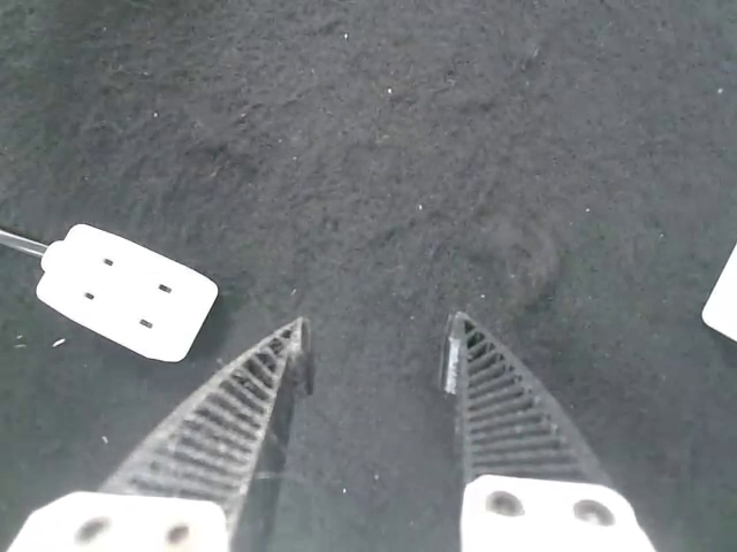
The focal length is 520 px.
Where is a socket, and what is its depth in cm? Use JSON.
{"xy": [126, 290], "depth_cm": 16.5}
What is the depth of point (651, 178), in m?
0.18
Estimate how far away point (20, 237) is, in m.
0.19
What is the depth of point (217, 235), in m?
0.18
